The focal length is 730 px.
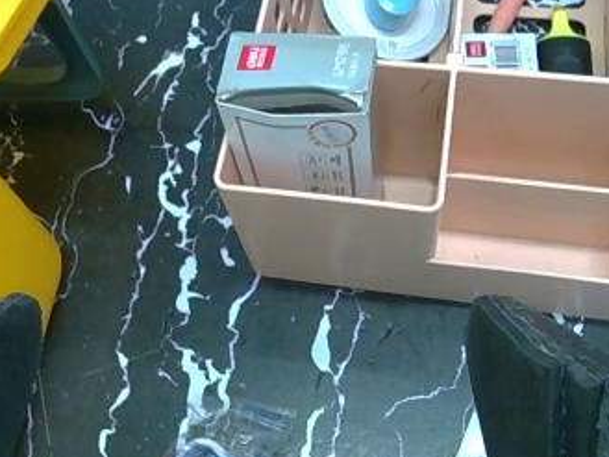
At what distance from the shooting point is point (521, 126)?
0.299 m

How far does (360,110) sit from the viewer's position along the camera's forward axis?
0.804ft

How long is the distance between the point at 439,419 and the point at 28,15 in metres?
0.241

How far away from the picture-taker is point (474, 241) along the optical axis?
0.331m

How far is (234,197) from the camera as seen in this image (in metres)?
0.273

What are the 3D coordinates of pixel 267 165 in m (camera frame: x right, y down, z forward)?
(-0.014, -0.024, 0.282)

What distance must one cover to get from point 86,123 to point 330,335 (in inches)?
7.11

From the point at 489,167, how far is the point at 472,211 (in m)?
0.026

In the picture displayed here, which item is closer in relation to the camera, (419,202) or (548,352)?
(548,352)

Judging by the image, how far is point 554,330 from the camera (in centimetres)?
12.0

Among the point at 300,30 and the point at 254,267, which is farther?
the point at 300,30

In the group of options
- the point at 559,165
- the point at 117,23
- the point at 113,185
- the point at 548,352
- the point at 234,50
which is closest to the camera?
the point at 548,352

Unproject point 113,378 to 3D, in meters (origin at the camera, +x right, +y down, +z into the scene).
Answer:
(-0.088, 0.069, 0.333)

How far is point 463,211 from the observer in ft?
1.034

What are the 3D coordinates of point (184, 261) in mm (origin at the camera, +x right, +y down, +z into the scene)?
(-59, 16, 354)

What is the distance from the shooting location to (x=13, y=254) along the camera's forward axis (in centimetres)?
30.5

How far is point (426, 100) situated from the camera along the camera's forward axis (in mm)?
297

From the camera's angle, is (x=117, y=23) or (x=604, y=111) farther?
(x=117, y=23)

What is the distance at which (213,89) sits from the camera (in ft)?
1.305

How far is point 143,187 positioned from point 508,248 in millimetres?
183

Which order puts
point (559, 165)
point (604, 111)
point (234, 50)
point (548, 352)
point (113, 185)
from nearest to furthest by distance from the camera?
point (548, 352) < point (234, 50) < point (604, 111) < point (559, 165) < point (113, 185)

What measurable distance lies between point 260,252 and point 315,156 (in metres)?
0.067

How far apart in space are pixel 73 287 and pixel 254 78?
162mm
